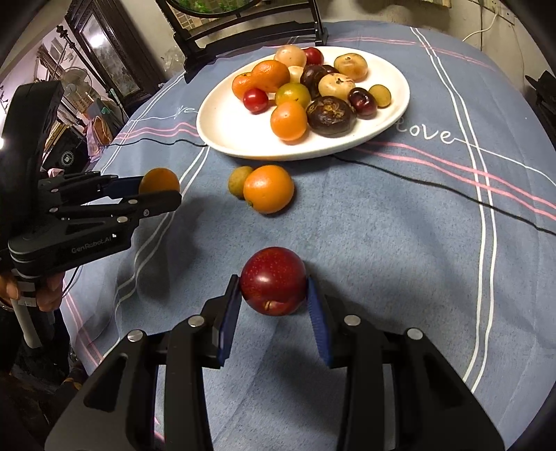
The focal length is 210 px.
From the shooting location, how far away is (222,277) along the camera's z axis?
0.544 ft

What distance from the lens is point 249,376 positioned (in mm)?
123

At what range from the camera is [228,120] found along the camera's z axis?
0.245 m

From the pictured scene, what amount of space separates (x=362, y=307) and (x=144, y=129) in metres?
0.471

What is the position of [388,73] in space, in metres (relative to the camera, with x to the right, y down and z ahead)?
(0.137, -0.186, 0.182)

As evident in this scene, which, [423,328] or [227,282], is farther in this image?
[227,282]

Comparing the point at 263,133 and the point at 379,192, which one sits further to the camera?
the point at 263,133

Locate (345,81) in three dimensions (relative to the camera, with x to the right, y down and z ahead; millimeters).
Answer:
(74, -155, 180)

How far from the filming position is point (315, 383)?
0.361ft

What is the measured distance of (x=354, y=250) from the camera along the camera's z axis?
0.143 metres

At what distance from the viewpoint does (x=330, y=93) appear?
0.187 m

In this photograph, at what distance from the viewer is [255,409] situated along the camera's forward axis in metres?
0.110

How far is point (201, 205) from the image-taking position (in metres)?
0.208

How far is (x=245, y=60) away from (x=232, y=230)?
403 mm

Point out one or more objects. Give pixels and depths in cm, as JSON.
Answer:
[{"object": "red plum", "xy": [274, 285], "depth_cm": 10.4}]

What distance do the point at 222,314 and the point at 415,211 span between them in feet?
0.482

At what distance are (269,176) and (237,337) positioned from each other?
12.1cm

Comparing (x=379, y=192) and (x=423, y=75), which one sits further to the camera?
(x=423, y=75)
